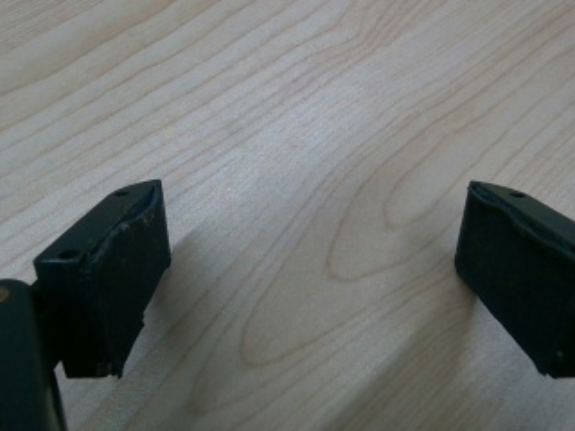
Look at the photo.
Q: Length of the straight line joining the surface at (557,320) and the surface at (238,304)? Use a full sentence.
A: distance from the surface at (557,320) to the surface at (238,304) is roughly 6.6 centimetres
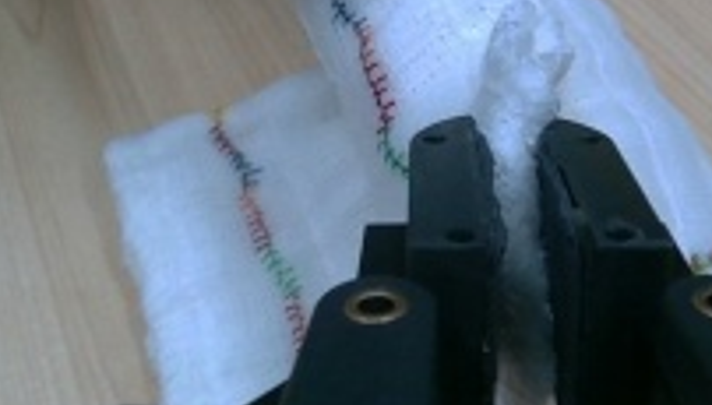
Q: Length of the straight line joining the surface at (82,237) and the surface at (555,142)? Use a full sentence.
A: distance from the surface at (82,237) to the surface at (555,142) is roughly 14.5 centimetres
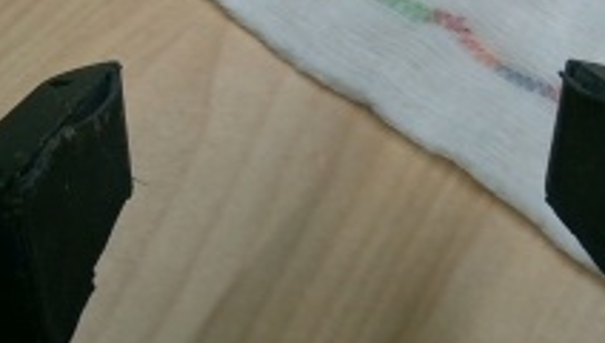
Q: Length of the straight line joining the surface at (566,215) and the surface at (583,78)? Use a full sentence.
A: distance from the surface at (566,215) to the surface at (583,78) is roughly 2.2 centimetres
